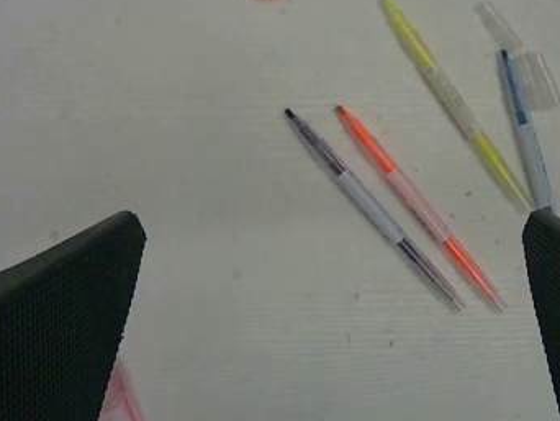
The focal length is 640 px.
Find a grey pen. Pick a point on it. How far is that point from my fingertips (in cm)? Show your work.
Where the fingertips would meet: pixel (325, 256), depth: about 14.8 cm
Grey pen: pixel (344, 177), depth: about 34.0 cm
Ahead = object depth - fingertip depth = 34.0 - 14.8 = 19.2 cm
Right of the fingertips: about 0.0 cm
Down from the fingertips: about -1.0 cm
Total distance = sqrt(ahead^2 + right^2 + down^2) = sqrt(19.2^2 + 0.0^2 + (-1.0)^2) = 19.2 cm
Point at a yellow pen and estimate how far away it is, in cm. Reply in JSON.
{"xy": [410, 40], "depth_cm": 35.5}
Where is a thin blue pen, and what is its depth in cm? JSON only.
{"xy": [526, 138], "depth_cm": 36.5}
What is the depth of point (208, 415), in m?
0.33
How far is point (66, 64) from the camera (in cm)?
32.4
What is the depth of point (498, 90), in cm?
36.8
